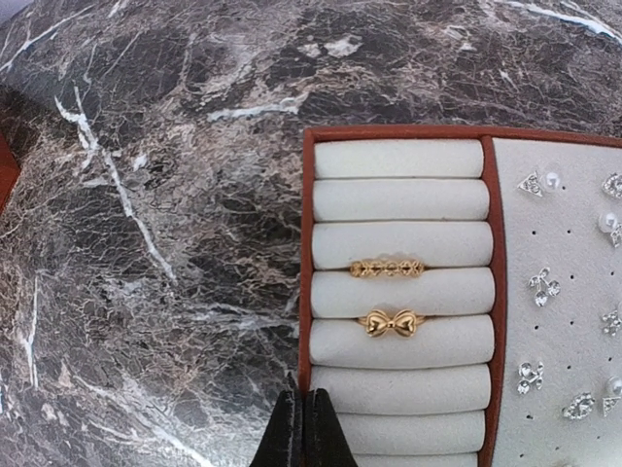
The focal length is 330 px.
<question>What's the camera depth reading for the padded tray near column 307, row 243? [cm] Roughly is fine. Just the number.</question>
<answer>10</answer>
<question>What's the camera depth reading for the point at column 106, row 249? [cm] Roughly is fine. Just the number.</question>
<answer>14</answer>
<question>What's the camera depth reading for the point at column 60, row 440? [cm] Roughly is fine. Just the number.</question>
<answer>14</answer>
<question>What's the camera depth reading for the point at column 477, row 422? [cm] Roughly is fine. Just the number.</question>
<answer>8</answer>
